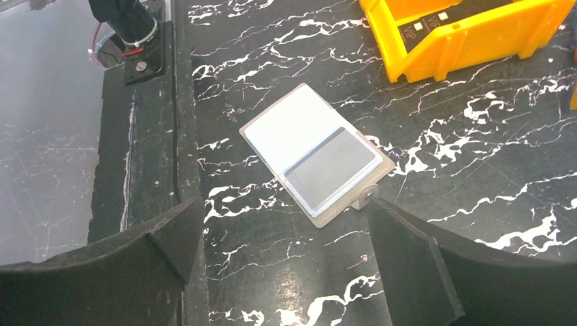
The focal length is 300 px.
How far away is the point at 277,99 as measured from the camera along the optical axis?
38.0cm

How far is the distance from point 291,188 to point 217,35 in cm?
29.9

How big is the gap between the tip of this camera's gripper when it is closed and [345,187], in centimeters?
16.1

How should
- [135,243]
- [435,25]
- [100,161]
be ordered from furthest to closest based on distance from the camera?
1. [100,161]
2. [435,25]
3. [135,243]

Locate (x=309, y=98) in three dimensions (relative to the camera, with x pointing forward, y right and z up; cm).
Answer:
(34.9, 2.5, 7.9)

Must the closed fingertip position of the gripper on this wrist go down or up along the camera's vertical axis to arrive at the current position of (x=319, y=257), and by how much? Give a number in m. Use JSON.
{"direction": "down", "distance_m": 0.071}

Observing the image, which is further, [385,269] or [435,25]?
[435,25]

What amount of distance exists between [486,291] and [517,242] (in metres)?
0.250

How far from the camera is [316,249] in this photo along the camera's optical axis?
0.292 m

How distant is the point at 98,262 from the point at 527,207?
0.322 metres

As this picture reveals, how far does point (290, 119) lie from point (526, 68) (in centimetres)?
26.0

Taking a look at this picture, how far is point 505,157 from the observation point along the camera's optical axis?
0.926ft

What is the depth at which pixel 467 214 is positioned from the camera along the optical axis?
0.270 metres

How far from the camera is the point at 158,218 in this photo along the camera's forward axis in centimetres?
11.3

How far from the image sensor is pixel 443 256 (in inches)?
3.04

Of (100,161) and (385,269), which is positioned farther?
(100,161)

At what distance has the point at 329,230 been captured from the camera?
0.296 metres

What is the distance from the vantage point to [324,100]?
0.354 meters

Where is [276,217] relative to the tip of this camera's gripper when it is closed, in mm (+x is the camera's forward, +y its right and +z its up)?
(166, -11, -36)

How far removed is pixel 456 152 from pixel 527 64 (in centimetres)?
13.3

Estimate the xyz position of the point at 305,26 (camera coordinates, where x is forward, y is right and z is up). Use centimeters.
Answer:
(42.3, 2.3, 20.1)

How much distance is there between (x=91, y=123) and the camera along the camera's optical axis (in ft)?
1.485

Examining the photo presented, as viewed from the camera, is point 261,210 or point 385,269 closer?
point 385,269

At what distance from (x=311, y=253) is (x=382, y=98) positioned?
194mm

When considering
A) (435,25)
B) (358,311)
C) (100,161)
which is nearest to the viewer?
(358,311)

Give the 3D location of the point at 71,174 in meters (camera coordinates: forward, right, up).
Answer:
(0.417, -0.311, -0.013)

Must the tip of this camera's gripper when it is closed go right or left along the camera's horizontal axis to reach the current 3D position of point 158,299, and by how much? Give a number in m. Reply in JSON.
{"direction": "left", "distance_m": 0.041}
